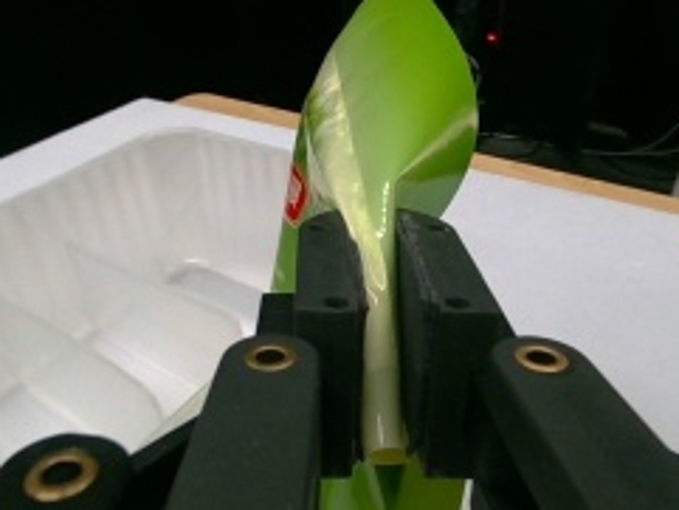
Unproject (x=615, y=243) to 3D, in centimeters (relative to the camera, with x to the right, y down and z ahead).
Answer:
(17.5, -0.7, 39.4)

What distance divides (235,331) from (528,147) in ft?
5.88

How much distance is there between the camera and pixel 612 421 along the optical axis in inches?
2.38

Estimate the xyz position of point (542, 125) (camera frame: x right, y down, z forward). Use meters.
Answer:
(0.599, -0.384, 1.820)

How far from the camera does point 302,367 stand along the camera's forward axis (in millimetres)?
70

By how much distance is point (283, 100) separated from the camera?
63.15 inches

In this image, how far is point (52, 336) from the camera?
26.3 cm

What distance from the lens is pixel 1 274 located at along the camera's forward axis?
0.29 m

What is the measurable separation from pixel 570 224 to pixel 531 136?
5.194 feet

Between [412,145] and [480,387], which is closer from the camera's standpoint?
[480,387]

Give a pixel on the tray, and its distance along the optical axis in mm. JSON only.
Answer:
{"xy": [7, 325], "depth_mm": 297}

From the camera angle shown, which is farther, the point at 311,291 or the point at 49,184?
the point at 49,184

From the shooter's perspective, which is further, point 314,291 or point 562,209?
point 562,209

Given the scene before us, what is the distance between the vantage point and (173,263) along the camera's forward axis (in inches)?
15.15

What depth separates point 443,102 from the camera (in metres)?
0.12

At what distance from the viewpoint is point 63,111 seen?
1.20 m

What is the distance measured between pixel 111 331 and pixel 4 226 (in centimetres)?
8.4

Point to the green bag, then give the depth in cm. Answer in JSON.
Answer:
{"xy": [384, 170], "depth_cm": 11.5}

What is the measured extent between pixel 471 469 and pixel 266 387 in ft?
0.10
